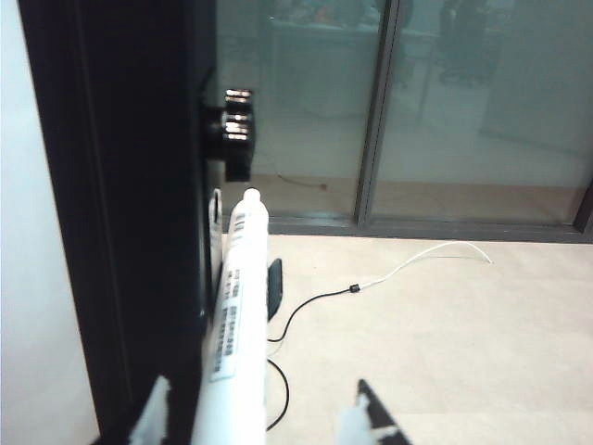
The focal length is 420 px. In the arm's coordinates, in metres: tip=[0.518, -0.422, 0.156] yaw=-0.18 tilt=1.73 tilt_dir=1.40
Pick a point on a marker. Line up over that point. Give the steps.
Marker: pixel (237, 315)
Going straight down, the gripper lands at: (262, 385)
Offset right in the picture ~ -0.008 m
Offset up in the picture ~ 0.016 m
Picture right, in the arm's axes = (cos(yaw), sin(yaw)) = (cos(-0.18), sin(-0.18)) = (0.984, -0.179)
Picture up, in the arm's axes = (-sin(yaw), cos(yaw)) = (0.179, 0.984)
Move = offset right * picture right + offset up * picture up = -0.008 * (0.984, -0.179) + 0.016 * (0.179, 0.984) = (-0.005, 0.017) m
Goal = tip + move = (0.518, -0.422) + (-0.005, 0.017) = (0.513, -0.405) m
Length of the move = sqrt((-0.005)**2 + 0.017**2) = 0.018 m
Lined up before the move (within 0.02 m)? 0.018 < 0.02, so yes
